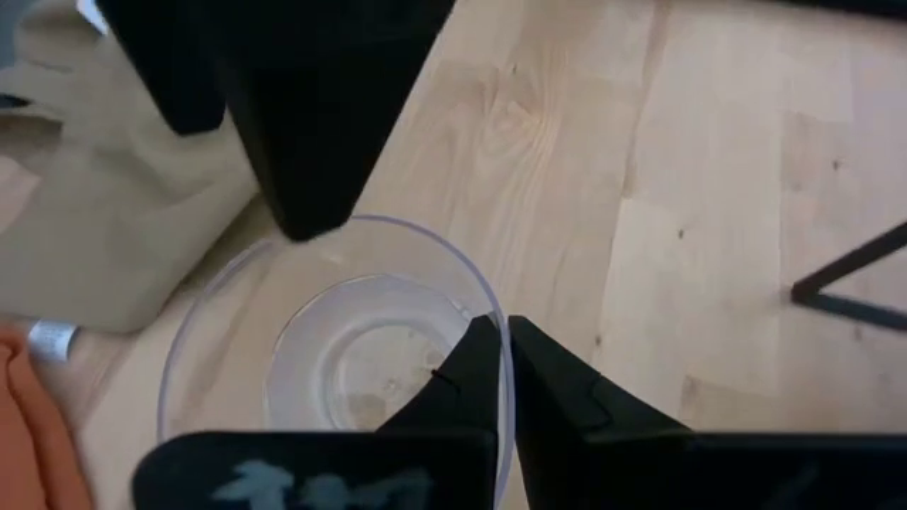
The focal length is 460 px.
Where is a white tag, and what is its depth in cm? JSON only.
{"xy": [51, 333], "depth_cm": 24.2}
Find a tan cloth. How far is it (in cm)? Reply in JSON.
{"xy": [143, 191], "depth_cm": 26.4}
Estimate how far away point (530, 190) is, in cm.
27.9
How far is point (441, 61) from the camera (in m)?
0.328
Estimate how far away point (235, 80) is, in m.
0.053
